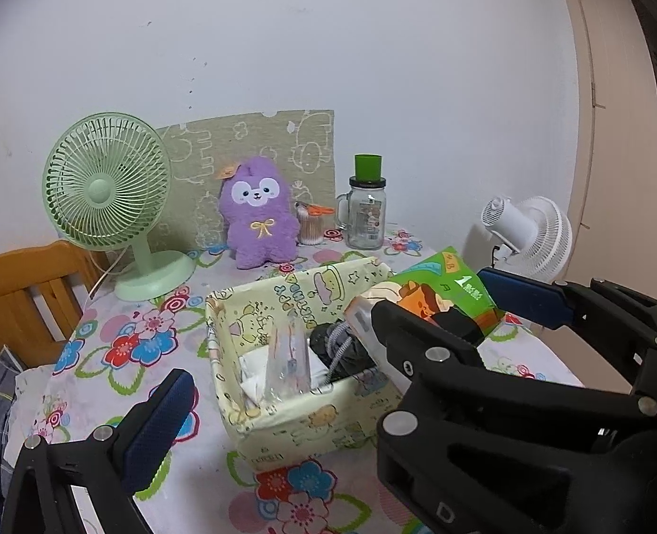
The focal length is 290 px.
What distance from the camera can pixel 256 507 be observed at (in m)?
0.169

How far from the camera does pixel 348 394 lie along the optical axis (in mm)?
176

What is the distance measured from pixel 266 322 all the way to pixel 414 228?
1.938ft

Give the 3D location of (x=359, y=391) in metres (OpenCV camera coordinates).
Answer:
(0.022, 0.083, 0.181)

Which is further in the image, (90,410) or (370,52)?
(370,52)

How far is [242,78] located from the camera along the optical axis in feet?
1.611

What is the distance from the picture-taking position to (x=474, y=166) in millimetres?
754

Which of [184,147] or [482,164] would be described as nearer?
[184,147]

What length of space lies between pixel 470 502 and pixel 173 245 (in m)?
0.684

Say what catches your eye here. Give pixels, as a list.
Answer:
- clear wrapper (287, 360)

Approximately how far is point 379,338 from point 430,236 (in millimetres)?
758

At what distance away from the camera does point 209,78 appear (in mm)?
468

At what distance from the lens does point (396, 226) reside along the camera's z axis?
0.711 m

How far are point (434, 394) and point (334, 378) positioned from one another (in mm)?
194

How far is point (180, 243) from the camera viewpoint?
600 mm

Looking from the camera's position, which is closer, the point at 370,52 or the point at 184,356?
the point at 184,356

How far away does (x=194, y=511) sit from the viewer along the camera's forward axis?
15.6 centimetres

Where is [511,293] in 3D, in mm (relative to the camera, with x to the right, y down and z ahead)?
(89, 11, 121)
